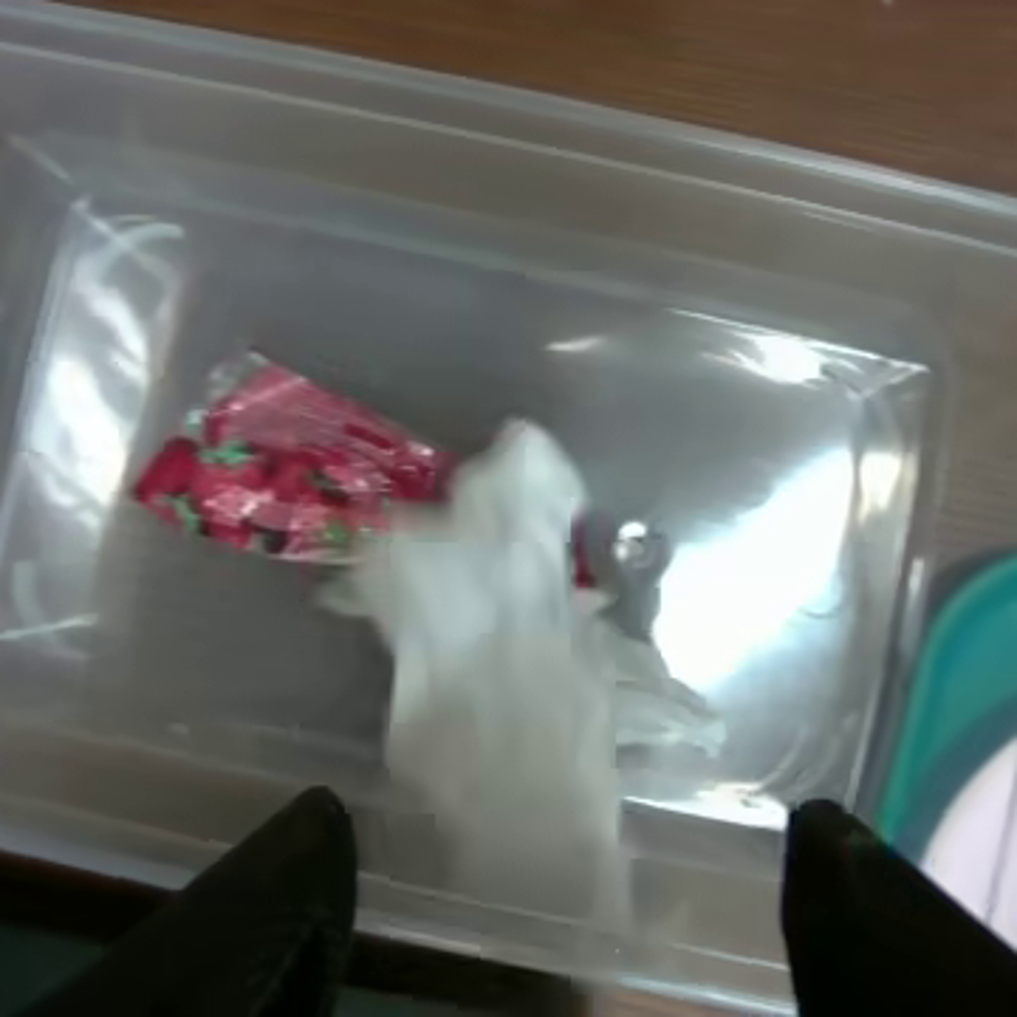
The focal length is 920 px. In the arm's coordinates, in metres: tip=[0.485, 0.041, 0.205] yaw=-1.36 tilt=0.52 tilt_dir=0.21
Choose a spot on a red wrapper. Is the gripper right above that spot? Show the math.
Red wrapper: at (278, 473)
Spot straight below the gripper: (567, 676)
Gap right in the image ≈ -0.081 m
Gap up in the image ≈ 0.053 m
Image right, in the arm's axes = (cos(yaw), sin(yaw)) = (cos(-1.36), sin(-1.36)) = (0.209, -0.978)
Image up, in the arm's axes = (-sin(yaw), cos(yaw)) = (0.978, 0.209)
Move = gap right · image right + gap up · image up = -0.081 · (0.209, -0.978) + 0.053 · (0.978, 0.209) = (0.035, 0.090) m
New position = tip + move = (0.485, 0.041) + (0.035, 0.090) = (0.520, 0.131) m
Length of the move = √(0.035² + 0.090²) = 0.097 m
Lined up (within 0.02 m)? 0.097 ≥ 0.02, so no
